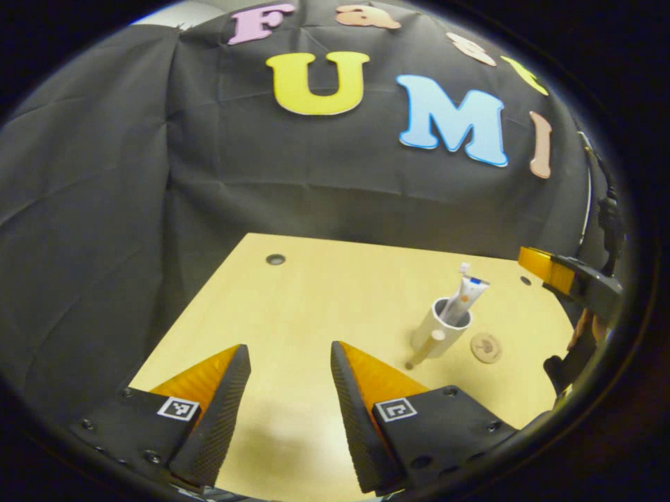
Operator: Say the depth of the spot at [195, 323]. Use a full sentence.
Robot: The spot at [195, 323] is at a depth of 13.7 inches.
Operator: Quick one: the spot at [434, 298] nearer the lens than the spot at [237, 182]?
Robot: yes
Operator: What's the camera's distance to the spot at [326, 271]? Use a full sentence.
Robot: The camera is separated from the spot at [326, 271] by 22.8 inches.
